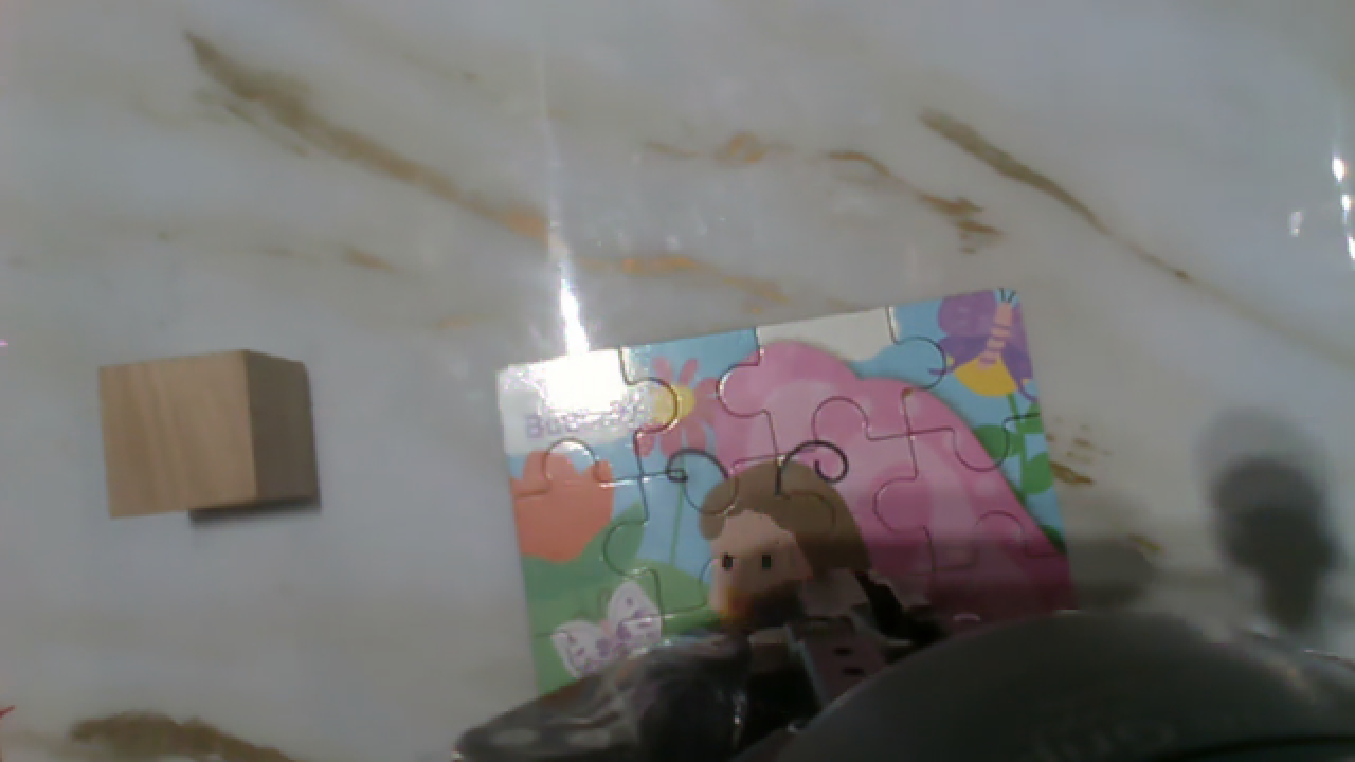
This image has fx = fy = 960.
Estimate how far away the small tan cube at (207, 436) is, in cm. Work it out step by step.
True span ≈ 3.2 cm
Endpoints: (201, 356), (214, 506)
Span in the image = √((214 - 201)² + (506 - 356)²) = 151 px
Depth = focal length × true span / span in the image = 960 × 3.2 / 151 = 20.3 cm
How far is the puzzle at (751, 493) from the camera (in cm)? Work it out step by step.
True span ≈ 13.2 cm
Endpoints: (516, 530), (1046, 448)
Span in the image = √((1046 - 516)² + (530 - 448)²) = 536 px
Depth = focal length × true span / span in the image = 960 × 13.2 / 536 = 23.6 cm
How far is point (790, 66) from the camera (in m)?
0.241
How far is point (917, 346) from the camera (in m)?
0.238
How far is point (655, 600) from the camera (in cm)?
23.2
